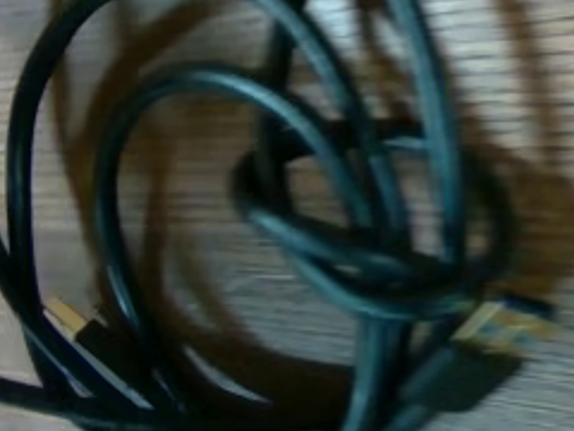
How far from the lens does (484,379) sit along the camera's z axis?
14.5 centimetres

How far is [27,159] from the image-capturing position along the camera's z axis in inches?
8.46

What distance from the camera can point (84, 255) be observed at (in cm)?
21.9

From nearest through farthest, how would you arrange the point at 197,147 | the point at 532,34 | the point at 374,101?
1. the point at 532,34
2. the point at 374,101
3. the point at 197,147

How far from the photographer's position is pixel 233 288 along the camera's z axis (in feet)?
0.625

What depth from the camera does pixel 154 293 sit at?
20.7 centimetres

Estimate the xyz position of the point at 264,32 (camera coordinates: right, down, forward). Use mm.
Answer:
(-4, -38, 166)

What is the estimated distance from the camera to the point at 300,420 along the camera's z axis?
184 millimetres

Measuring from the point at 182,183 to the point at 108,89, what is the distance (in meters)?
0.030

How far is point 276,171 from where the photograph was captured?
0.164 meters

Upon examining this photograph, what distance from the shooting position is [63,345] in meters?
0.215

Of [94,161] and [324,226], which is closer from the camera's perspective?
[324,226]

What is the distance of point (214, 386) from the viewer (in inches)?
8.00

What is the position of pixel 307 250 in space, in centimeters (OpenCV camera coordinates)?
(0.4, 0.6, 13.6)

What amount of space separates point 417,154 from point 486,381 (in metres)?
0.046

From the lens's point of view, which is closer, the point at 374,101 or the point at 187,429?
the point at 374,101

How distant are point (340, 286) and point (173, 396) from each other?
0.288ft

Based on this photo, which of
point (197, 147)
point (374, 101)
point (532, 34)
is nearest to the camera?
point (532, 34)

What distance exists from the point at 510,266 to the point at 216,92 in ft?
0.250

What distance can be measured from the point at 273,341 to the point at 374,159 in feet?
0.196

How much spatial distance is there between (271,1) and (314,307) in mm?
68

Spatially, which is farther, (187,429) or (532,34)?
(187,429)

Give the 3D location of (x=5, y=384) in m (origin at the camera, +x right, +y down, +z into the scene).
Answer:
(-0.072, 0.045, 0.224)
